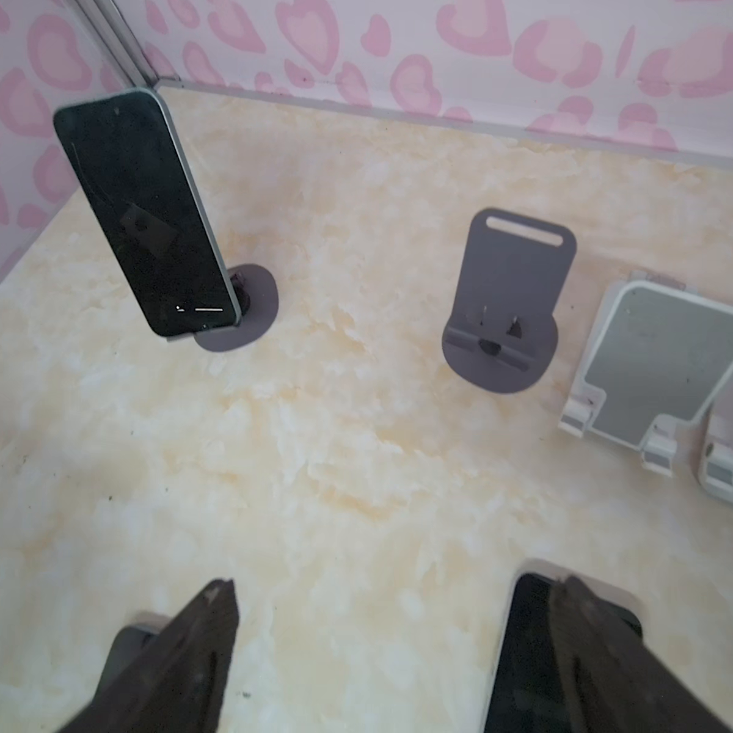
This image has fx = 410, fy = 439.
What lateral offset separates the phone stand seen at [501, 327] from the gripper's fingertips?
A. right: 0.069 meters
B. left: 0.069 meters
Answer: A
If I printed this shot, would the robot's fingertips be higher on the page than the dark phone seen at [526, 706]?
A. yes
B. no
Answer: A
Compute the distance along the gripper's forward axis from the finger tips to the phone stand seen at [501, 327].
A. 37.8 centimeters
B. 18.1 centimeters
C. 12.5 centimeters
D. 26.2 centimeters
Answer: B
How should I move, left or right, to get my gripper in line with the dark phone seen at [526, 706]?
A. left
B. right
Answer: B
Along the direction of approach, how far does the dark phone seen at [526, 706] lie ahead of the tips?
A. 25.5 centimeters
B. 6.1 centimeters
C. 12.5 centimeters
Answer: B
